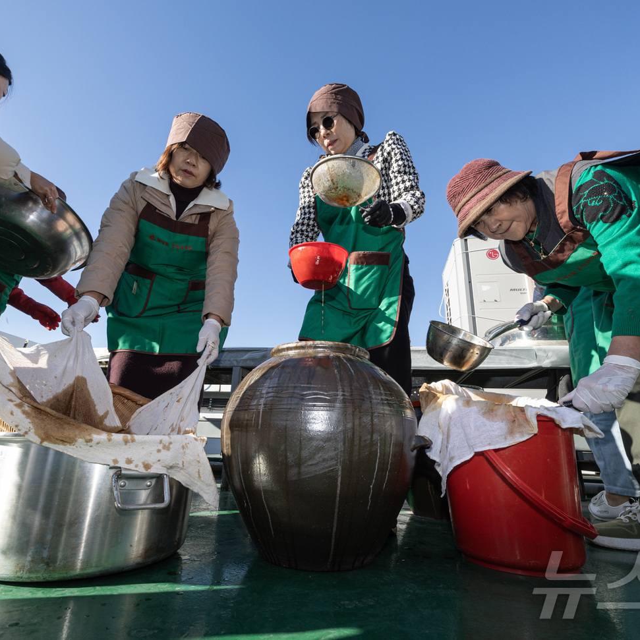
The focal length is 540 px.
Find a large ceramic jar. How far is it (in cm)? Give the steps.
Pixel: (319, 455)
Edge pixels: (315, 342), (322, 569)
Apparent span = sqrt((322 - 315)^2 + (569 - 342)^2) = 227 px
Actual span: about 50.2 cm
Depth = focal length * actual span / apparent span = 540 * 50.2 / 227 = 119.4 cm
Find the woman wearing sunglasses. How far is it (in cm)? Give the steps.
Pixel: (364, 236)
Edge pixels: (342, 84), (405, 391)
Apparent span = sqrt((405 - 342)^2 + (391 - 84)^2) = 313 px
Actual span: about 114.3 cm
Depth = focal length * actual span / apparent span = 540 * 114.3 / 313 = 197.2 cm
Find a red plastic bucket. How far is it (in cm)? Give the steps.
Pixel: (522, 505)
Edge pixels: (494, 567), (553, 422)
Apparent span = sqrt((553 - 494)^2 + (567 - 422)^2) = 157 px
Actual span: about 36.5 cm
Depth = focal length * actual span / apparent span = 540 * 36.5 / 157 = 125.5 cm
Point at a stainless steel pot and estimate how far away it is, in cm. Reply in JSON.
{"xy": [66, 515], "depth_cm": 107.7}
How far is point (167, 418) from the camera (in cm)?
139.5
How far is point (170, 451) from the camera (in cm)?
115.6
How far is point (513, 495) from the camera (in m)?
1.245
